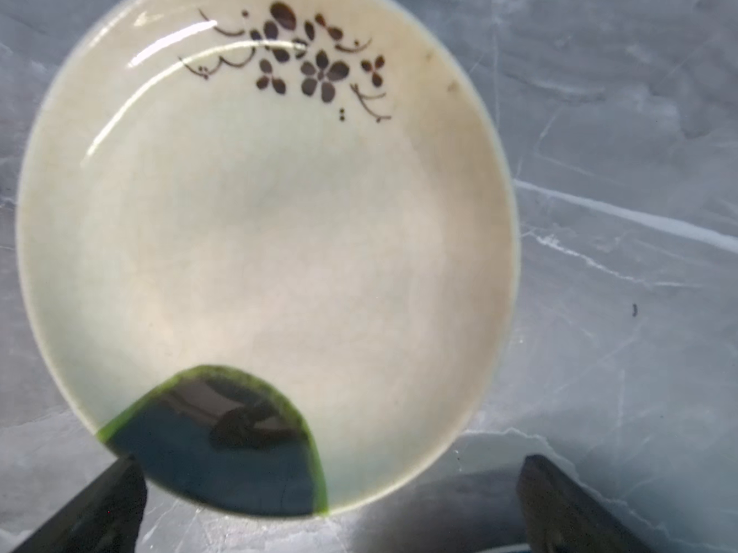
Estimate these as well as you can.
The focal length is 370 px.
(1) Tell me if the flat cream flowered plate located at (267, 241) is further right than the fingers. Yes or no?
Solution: no
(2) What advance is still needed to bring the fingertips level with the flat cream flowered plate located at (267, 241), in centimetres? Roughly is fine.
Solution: around 6cm
